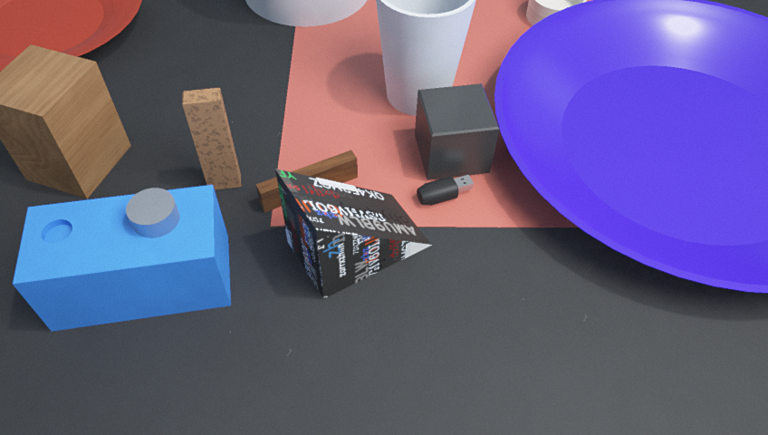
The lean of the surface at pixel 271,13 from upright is 9°.
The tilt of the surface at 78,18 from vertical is 90°.
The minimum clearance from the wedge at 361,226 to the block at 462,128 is 3 cm.
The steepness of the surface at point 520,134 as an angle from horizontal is 34°.
